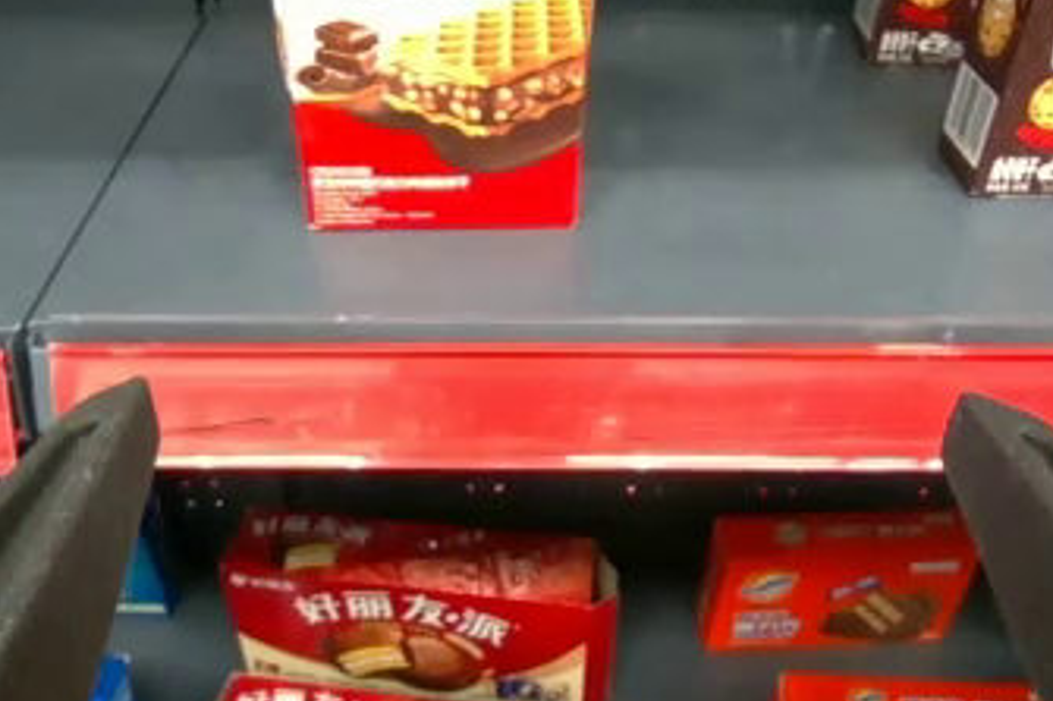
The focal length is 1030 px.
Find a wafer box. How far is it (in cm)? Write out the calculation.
Location: (438, 48)
Edge pixels: (281, 56), (589, 56)
Size in the image = 589 - 281 = 308 px
True size: about 9.8 cm
Distance from the camera = focal length * true size / size in the image = 1030 * 9.8 / 308 = 32.8 cm
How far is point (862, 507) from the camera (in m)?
0.75
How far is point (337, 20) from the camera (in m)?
0.32
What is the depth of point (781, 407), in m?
0.32
